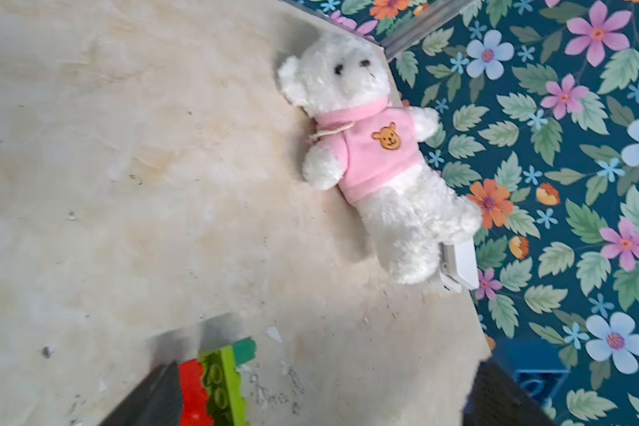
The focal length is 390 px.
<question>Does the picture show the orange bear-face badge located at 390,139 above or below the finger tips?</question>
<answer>Above.</answer>
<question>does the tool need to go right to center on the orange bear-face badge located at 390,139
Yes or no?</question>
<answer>Yes.</answer>
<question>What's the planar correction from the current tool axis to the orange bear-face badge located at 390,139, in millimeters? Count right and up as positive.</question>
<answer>(69, -108)</answer>
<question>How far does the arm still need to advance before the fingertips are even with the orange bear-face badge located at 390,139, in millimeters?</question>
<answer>377</answer>
